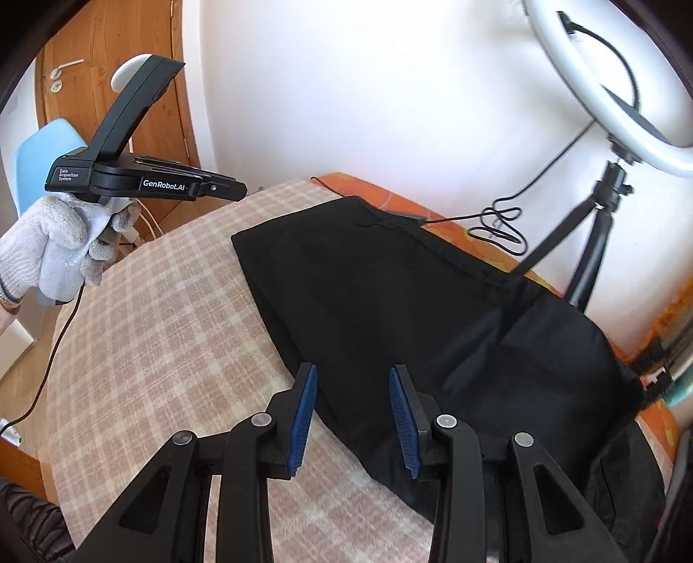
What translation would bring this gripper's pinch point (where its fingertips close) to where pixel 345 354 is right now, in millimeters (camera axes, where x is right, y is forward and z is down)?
(-5, 71, 5)

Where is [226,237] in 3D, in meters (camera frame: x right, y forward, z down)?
(-0.174, 0.344, -0.086)

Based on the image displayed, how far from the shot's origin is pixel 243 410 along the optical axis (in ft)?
0.591

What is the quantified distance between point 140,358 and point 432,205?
0.448 meters

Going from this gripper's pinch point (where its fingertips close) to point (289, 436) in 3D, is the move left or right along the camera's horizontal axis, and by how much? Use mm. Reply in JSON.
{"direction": "left", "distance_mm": 19}

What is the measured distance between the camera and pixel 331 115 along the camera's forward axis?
1.484 ft

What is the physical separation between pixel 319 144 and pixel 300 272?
1.336 feet

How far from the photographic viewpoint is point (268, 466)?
62 mm

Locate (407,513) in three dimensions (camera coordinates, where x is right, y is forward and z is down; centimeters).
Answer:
(3.8, 13.2, 14.1)

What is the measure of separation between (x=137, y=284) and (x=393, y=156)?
1.450 feet

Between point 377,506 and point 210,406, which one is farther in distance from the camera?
point 210,406

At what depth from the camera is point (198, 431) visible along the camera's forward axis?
163mm

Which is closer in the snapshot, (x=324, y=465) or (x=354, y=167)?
(x=324, y=465)

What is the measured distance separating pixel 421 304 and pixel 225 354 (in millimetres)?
180

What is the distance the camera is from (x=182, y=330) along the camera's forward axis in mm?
229

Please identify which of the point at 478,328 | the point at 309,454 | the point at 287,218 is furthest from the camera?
the point at 287,218

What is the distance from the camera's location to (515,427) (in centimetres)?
15.6

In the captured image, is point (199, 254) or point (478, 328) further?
point (199, 254)

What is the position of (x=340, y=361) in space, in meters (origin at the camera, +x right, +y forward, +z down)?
(-0.007, 0.194, 0.046)

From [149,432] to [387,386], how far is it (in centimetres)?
19.9

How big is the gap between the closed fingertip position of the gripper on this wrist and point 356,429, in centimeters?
5.0

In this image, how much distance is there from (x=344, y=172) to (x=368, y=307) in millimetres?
396

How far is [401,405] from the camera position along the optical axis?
3.51 inches

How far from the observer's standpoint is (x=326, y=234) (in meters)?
0.331

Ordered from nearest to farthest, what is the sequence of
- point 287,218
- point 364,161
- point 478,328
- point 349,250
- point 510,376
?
point 510,376
point 478,328
point 349,250
point 287,218
point 364,161

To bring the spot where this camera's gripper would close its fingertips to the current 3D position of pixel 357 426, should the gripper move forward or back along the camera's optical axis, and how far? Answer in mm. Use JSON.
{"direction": "forward", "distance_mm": 24}

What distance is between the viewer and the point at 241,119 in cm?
74.1
